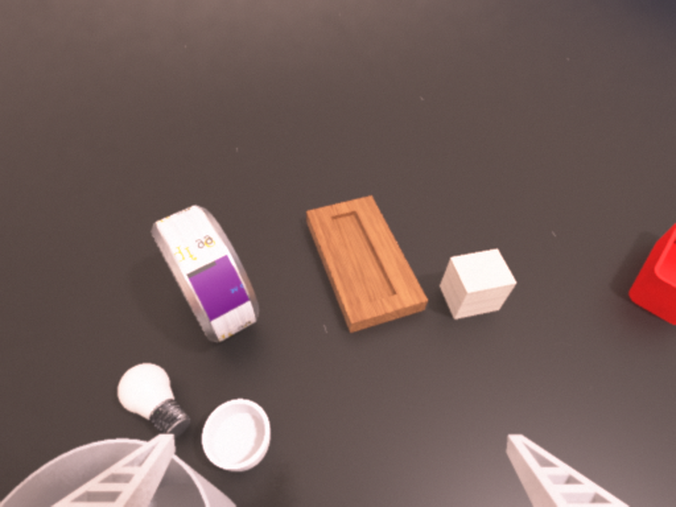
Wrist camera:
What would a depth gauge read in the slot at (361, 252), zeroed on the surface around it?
0.005m
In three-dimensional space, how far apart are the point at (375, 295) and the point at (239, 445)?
0.132m
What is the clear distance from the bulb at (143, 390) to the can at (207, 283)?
0.032m
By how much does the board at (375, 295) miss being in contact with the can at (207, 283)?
0.058m
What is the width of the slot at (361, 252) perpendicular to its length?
0.021m
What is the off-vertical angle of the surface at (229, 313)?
14 deg
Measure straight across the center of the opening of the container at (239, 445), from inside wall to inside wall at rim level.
0.033m
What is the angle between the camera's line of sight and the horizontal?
53 deg
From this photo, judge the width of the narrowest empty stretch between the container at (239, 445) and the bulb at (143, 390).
0.011m
